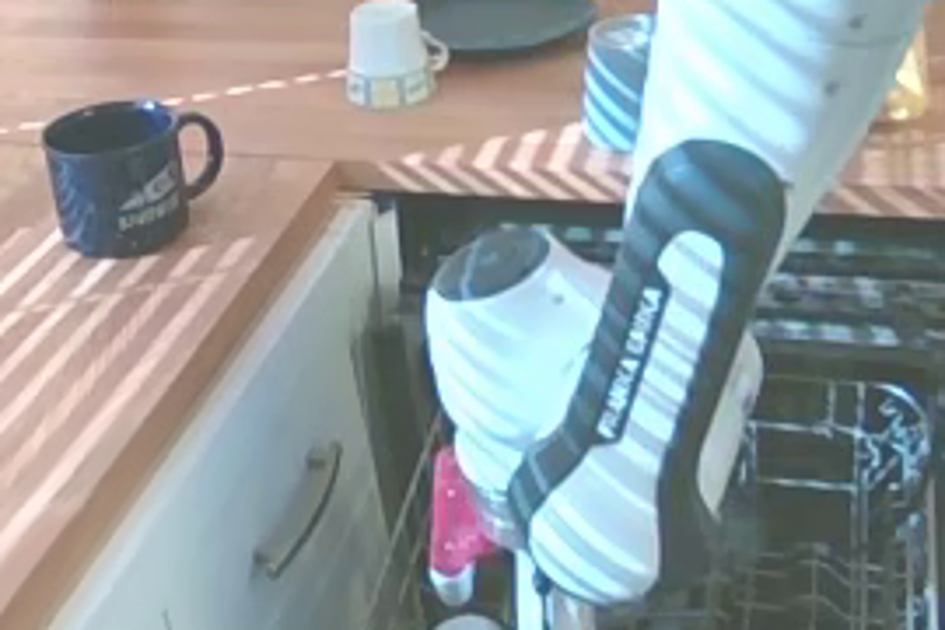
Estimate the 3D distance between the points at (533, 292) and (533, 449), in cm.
9.8
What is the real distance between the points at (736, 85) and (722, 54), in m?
0.016
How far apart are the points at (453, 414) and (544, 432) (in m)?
0.051
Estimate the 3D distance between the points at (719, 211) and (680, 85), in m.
0.066
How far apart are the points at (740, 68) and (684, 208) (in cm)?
6.7
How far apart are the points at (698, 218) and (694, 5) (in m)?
0.097
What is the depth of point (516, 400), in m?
0.741
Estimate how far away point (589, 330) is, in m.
0.742
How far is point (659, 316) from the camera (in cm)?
62.2
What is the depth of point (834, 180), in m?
0.594
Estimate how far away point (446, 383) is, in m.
0.755
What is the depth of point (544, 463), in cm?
76.6
